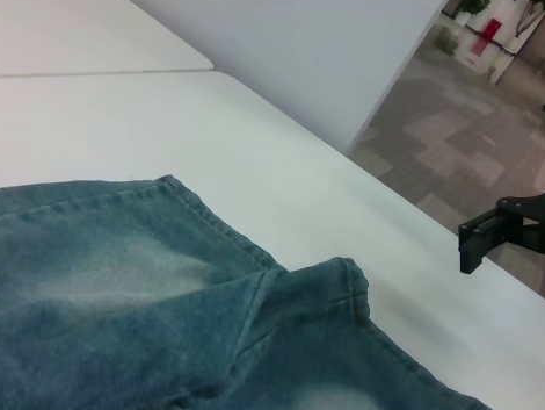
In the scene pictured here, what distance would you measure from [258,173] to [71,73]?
0.671ft

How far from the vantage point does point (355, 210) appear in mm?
764

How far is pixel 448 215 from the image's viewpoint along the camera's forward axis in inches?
133.70

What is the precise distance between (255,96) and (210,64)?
3.06 inches

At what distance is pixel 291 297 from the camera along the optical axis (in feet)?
1.622

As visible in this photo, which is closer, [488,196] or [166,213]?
[166,213]

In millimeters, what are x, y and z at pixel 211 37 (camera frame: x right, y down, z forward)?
(-84, -231, 991)

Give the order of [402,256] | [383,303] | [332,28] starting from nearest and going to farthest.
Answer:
[383,303] < [402,256] < [332,28]

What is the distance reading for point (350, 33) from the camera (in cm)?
91.5

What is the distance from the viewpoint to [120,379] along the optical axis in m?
0.334

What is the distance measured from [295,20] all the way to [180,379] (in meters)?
0.670

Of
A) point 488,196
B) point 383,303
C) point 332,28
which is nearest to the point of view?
point 383,303

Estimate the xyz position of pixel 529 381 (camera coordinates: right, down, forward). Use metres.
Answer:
(0.226, 0.156, 0.623)

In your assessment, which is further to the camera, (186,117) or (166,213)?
(186,117)

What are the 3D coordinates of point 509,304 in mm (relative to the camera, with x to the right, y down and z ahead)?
(254, 107, 759)

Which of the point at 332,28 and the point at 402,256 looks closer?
the point at 402,256

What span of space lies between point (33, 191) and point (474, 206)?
351.4 cm

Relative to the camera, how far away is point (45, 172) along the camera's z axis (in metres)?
0.513

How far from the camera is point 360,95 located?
929 mm

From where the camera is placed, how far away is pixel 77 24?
0.817 meters

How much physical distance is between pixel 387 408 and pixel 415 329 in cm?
14.3

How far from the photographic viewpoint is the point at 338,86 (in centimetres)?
93.7

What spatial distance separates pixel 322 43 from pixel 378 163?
265.5cm
